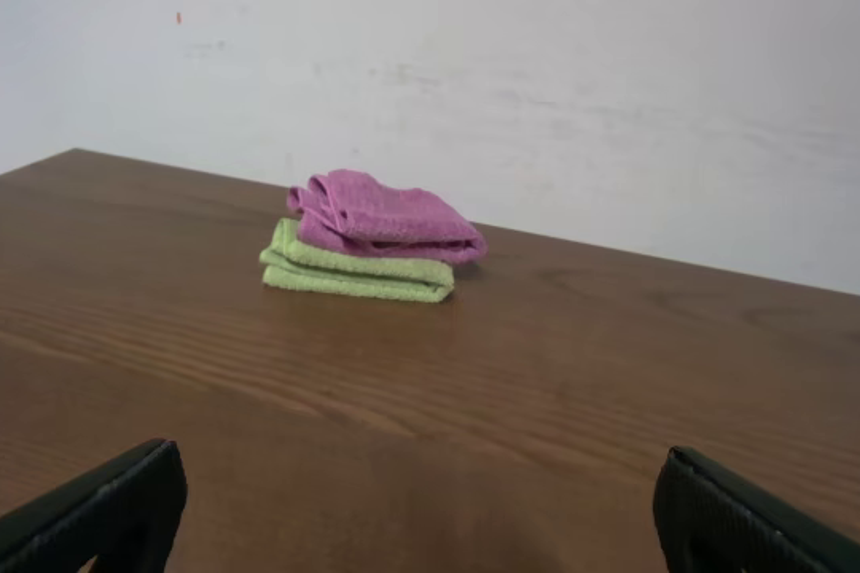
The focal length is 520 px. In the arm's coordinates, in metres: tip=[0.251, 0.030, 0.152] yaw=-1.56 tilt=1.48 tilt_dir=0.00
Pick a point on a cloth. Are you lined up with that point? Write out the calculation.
Cloth: at (311, 269)
Going straight down, the gripper lands: below the image
Error right in the image ≈ -0.072 m
Error up in the image ≈ 0.317 m
Image right, in the arm's axes = (cos(yaw), sin(yaw)) = (cos(-1.56), sin(-1.56)) = (0.011, -1.000)
Image up, in the arm's axes = (-sin(yaw), cos(yaw)) = (1.000, 0.011)
Move = error right · image right + error up · image up = -0.072 · (0.011, -1.000) + 0.317 · (1.000, 0.011) = (0.316, 0.075) m
Target = tip + move = (0.251, 0.030) + (0.316, 0.075) = (0.567, 0.105) m
Length of the move = √(0.316² + 0.075²) = 0.325 m
Lined up (within 0.02 m)? 0.325 ≥ 0.02, so no
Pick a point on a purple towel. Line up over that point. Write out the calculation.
Purple towel: at (368, 220)
Going straight down, the gripper lands: below the image
Error right in the image ≈ -0.028 m
Error up in the image ≈ 0.323 m
Image right, in the arm's axes = (cos(yaw), sin(yaw)) = (cos(-1.56), sin(-1.56)) = (0.011, -1.000)
Image up, in the arm's axes = (-sin(yaw), cos(yaw)) = (1.000, 0.011)
Move = error right · image right + error up · image up = -0.028 · (0.011, -1.000) + 0.323 · (1.000, 0.011) = (0.323, 0.032) m
Target = tip + move = (0.251, 0.030) + (0.323, 0.032) = (0.574, 0.062) m
Length of the move = √(0.323² + 0.032²) = 0.325 m
Lined up already (within 0.02 m)? 0.325 ≥ 0.02, so no
